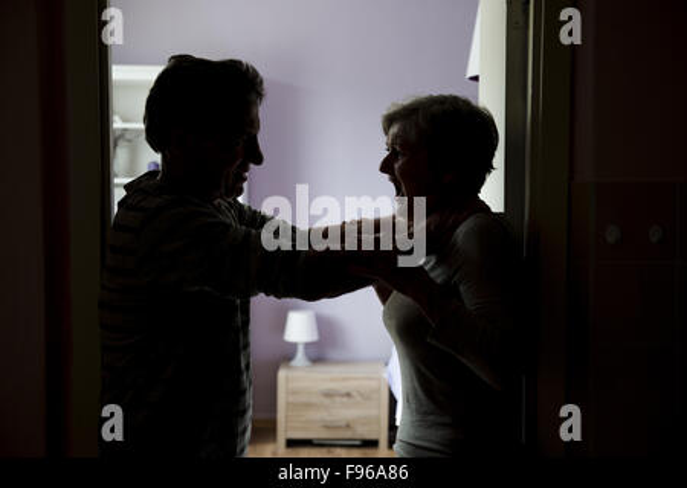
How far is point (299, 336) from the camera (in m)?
3.551
